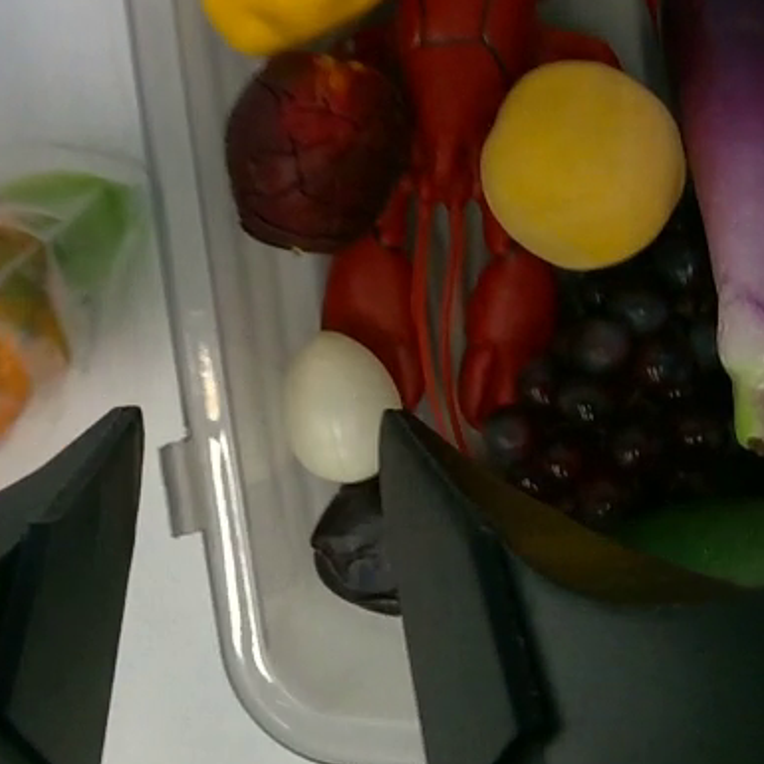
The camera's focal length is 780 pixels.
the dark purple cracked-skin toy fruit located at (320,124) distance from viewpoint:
25 cm
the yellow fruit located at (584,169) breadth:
6 cm
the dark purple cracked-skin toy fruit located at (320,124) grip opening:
6 cm
